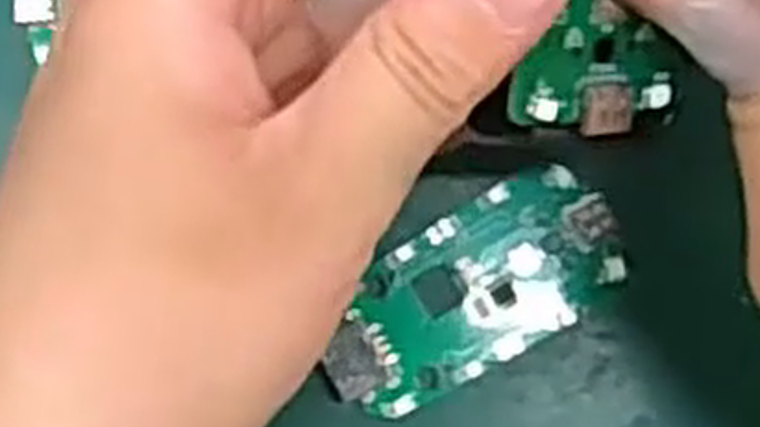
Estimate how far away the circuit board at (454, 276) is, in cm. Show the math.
Opposite edges: (323, 373), (611, 210)
Physical size: about 6.6 cm
Apparent size = sqrt((611 - 323)^2 + (373 - 210)^2) = 331 px
Focal length: about 1470 px
Distance from the camera = focal length * physical size / apparent size = 1470 * 6.6 / 331 = 29.3 cm
